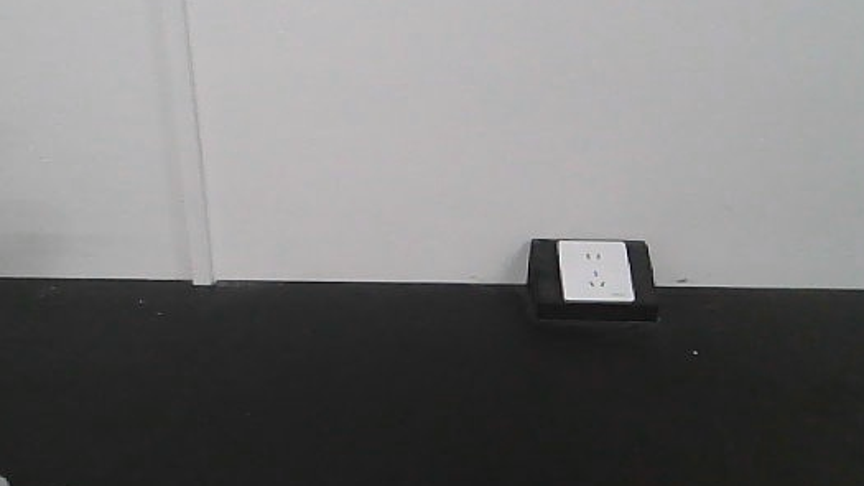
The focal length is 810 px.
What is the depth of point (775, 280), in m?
1.07
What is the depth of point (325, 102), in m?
0.99
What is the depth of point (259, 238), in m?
1.07
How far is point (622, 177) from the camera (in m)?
1.01
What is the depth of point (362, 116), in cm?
99.6
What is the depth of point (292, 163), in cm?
102.2
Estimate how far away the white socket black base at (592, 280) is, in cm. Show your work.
Edge pixels: (592, 239), (592, 320)
Real size ≈ 10.4 cm
Apparent size = 320 − 239 = 81 px
Distance = focal length × real size / apparent size = 810 × 10.4 / 81 = 104.0 cm
